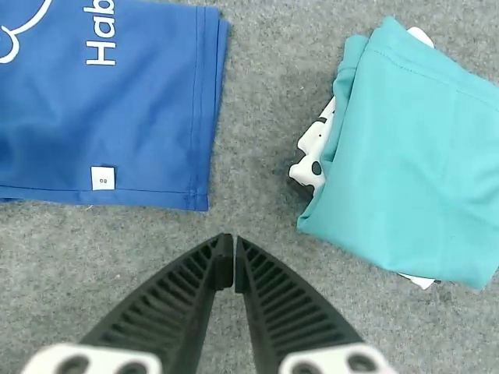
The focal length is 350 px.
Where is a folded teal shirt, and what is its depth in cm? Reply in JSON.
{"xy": [405, 156], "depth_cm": 25.0}
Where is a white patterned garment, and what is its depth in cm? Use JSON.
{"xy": [315, 148], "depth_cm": 25.6}
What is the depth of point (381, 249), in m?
0.247
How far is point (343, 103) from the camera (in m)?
0.258
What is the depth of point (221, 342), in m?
0.263
